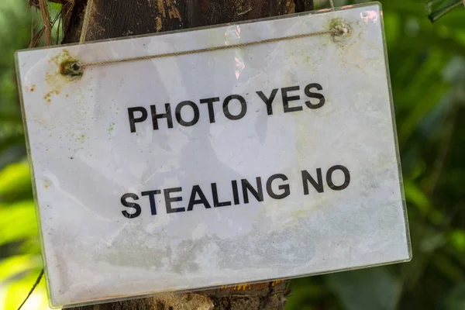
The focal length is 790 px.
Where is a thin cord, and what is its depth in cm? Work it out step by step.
Location: (334, 32)
Endpoints: (78, 65), (346, 30)
Span in the image = sqrt((346 - 78)^2 + (65 - 30)^2) = 270 px
True span: about 22.3 cm
Distance from the camera = focal length * true span / span in the image = 790 * 22.3 / 270 = 65.2 cm
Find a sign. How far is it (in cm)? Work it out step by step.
Location: (215, 156)
Endpoints: (36, 180), (392, 134)
Span in the image = sqrt((392 - 36)^2 + (180 - 134)^2) = 359 px
True span: about 29.8 cm
Distance from the camera = focal length * true span / span in the image = 790 * 29.8 / 359 = 65.6 cm
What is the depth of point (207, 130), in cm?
65.5
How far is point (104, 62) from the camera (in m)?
0.65
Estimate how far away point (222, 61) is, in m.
0.65
